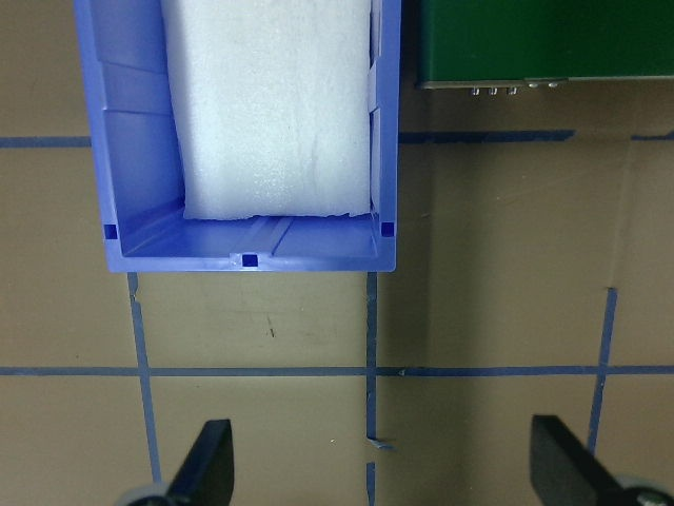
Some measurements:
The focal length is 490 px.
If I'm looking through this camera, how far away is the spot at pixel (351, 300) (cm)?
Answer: The depth is 50.5cm.
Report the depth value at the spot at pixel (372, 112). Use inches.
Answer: Roughly 15.4in.
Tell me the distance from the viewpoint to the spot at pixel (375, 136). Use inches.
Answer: Roughly 14.6in.
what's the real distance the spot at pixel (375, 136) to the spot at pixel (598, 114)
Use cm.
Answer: The distance is about 22.6cm.
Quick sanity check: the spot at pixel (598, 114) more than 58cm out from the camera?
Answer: No.
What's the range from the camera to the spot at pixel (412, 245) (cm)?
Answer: It's roughly 48.7cm from the lens.
